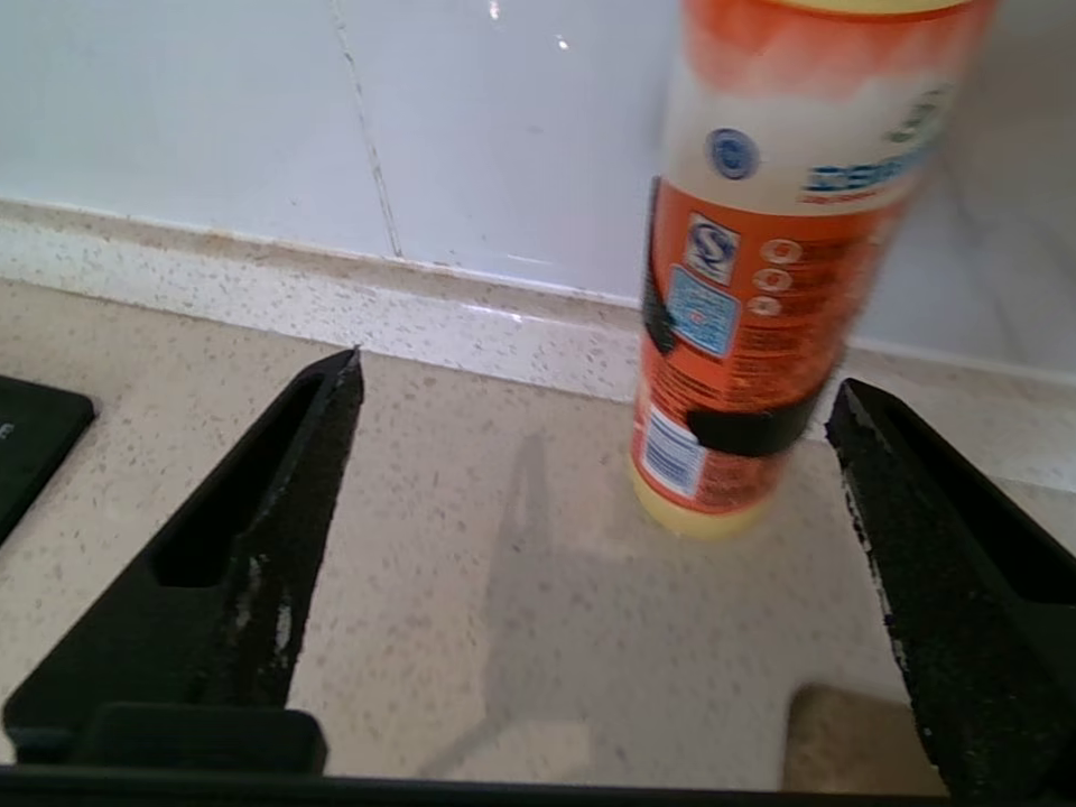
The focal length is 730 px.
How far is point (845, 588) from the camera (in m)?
0.25
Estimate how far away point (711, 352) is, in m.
0.17
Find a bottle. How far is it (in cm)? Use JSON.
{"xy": [817, 80], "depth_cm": 11.5}
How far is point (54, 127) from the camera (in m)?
0.28
